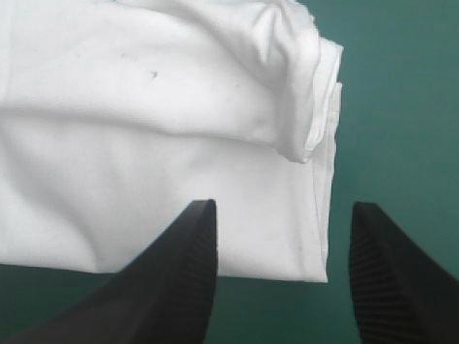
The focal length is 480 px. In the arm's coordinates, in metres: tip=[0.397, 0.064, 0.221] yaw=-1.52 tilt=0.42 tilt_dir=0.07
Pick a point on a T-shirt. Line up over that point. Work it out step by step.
T-shirt: pixel (116, 143)
Going straight down, the gripper lands at: (282, 185)
Error right in the picture ~ -0.079 m
Error up in the picture ~ 0.021 m
Picture right, in the arm's axes = (cos(yaw), sin(yaw)) = (cos(-1.52), sin(-1.52)) = (0.051, -0.999)
Picture up, in the arm's axes = (-sin(yaw), cos(yaw)) = (0.999, 0.051)
Move = error right * picture right + error up * picture up = -0.079 * (0.051, -0.999) + 0.021 * (0.999, 0.051) = (0.017, 0.080) m
Goal = tip + move = (0.397, 0.064) + (0.017, 0.080) = (0.414, 0.144) m
Distance to move = sqrt(0.017**2 + 0.080**2) = 0.082 m
Lined up already (within 0.02 m)? 0.082 >= 0.02, so no
